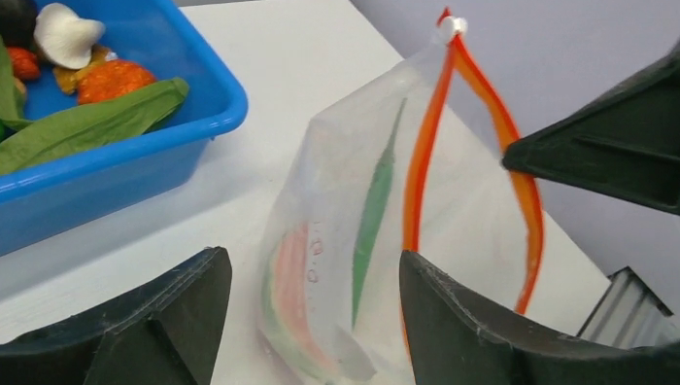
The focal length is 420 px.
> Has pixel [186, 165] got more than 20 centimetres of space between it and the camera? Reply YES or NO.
YES
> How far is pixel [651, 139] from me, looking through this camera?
20.3 centimetres
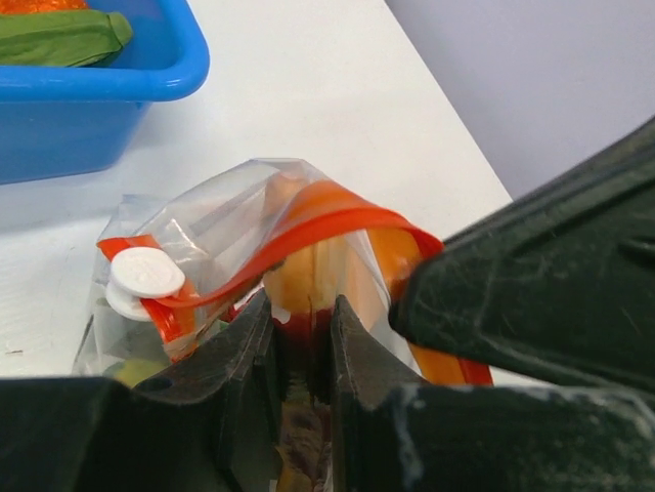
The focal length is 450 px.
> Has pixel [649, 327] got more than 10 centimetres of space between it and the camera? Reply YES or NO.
NO
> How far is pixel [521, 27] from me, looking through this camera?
60.0 centimetres
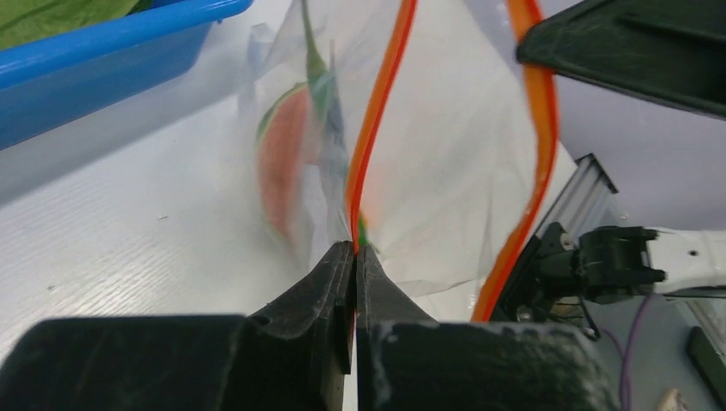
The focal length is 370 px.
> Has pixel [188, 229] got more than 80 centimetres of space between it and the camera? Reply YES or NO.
NO
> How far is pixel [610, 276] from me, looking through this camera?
42.0 centimetres
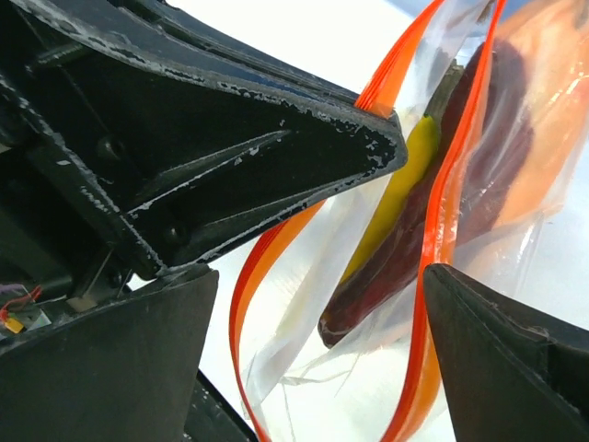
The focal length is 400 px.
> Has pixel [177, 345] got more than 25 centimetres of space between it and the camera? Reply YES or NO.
NO
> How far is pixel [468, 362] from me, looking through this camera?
9.8 centimetres
